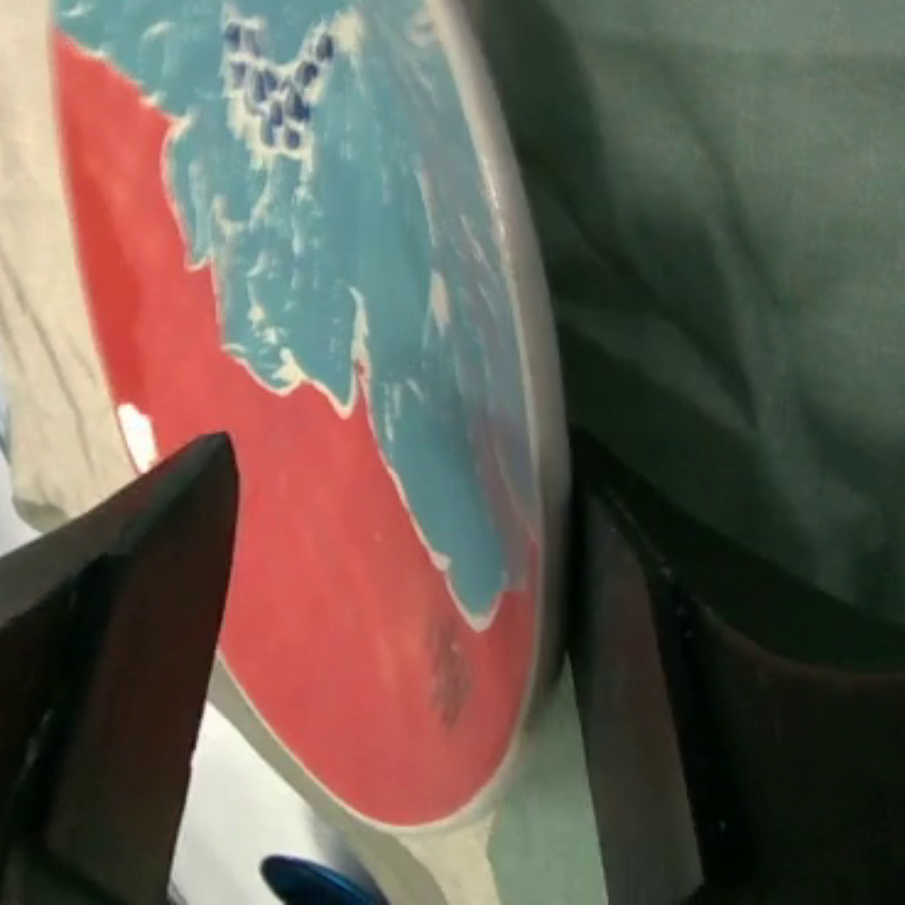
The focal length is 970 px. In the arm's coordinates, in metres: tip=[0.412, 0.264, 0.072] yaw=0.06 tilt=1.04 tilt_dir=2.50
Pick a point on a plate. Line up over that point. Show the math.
Plate: pixel (300, 342)
Going straight down, the gripper lands at: (454, 429)
Offset right in the picture ~ -0.055 m
Offset up in the picture ~ 0.000 m
Picture right, in the arm's axes = (cos(yaw), sin(yaw)) = (cos(0.06), sin(0.06)) = (0.998, 0.060)
Picture up, in the arm's axes = (-sin(yaw), cos(yaw)) = (-0.060, 0.998)
Move = offset right * picture right + offset up * picture up = -0.055 * (0.998, 0.060) + 0.000 * (-0.060, 0.998) = (-0.055, -0.003) m
Goal = tip + move = (0.412, 0.264) + (-0.055, -0.003) = (0.357, 0.261) m
Length of the move = sqrt((-0.055)**2 + (-0.003)**2) = 0.055 m
Lined up before the move (within 0.02 m)? 0.055 >= 0.02, so no
